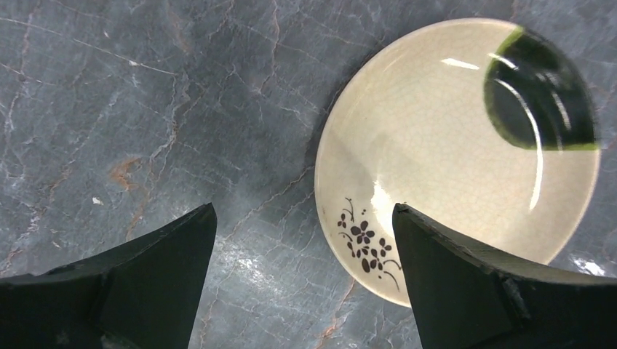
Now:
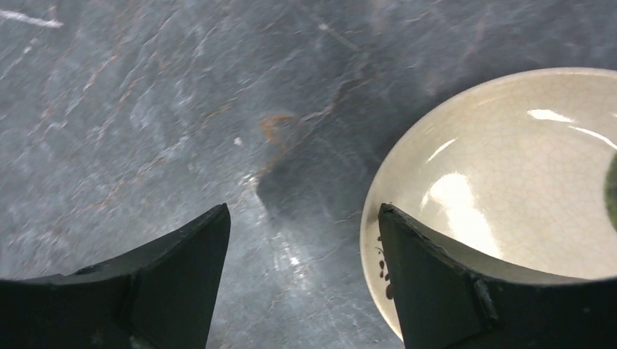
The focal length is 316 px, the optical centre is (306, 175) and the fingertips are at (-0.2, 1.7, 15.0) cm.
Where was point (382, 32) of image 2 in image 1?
[191, 51]
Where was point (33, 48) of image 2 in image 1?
out of view
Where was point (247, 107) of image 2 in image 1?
[90, 164]
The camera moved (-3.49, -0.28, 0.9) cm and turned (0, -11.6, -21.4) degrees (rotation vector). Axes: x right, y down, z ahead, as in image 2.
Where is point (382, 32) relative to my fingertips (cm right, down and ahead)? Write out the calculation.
Same point in image 1: (191, 51)
Lens distortion: small
Corrected for the turn = (191, 51) rotated by (0, 11.6, 21.4) degrees = (308, 35)
Parallax in x = 308 − 382 = -74 px
Pixels from centre = 308 − 306 = 2 px
Depth = (focal length × move right − pixels from centre × move ahead) ÷ parallax = (316 × (-3.49) − 2 × 0.9) ÷ (-74) = (-1102.84 − 1.8) ÷ (-74) = -1104.64 ÷ (-74) = 14.9 cm
Right of the camera = (x − centre x) × depth ÷ focal length = (382 − 306) × 14.9 ÷ 316 = 3.6 cm
Down from the camera = (y − centre y) × depth ÷ focal length = (32 − 175) × 14.9 ÷ 316 = -6.7 cm
Offset = (right, down, depth) − fingertips = (3.6, -6.7, 14.9) − (-0.2, 1.7, 15.0) = (3.8, -8.4, -0.1) cm
If I closed now, would that point be between the fingertips? no
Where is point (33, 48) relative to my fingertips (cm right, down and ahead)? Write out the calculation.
Same point in image 1: out of view, so can't triangulate
Depth ≈ 18.1 cm
Right of the camera ≈ -15.8 cm
Down from the camera ≈ -7.4 cm
Offset = (right, down, depth) − fingertips = (-15.8, -7.4, 18.1) − (-0.2, 1.7, 15.0) = (-15.6, -9.1, 3.1) cm
If I closed now, would that point be between the fingertips? no
